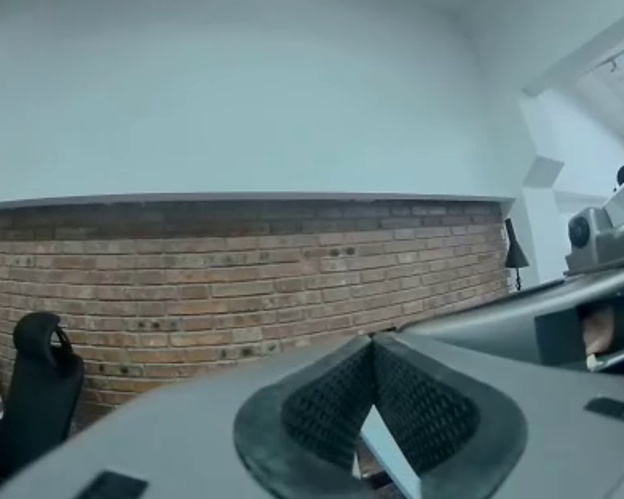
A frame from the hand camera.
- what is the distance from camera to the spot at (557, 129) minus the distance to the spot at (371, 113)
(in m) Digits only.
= 0.350
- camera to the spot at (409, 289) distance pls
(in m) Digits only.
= 1.088
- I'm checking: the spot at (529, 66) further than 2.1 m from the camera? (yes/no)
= no
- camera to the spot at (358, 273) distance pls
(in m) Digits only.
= 1.052
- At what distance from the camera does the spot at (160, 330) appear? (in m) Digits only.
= 0.898
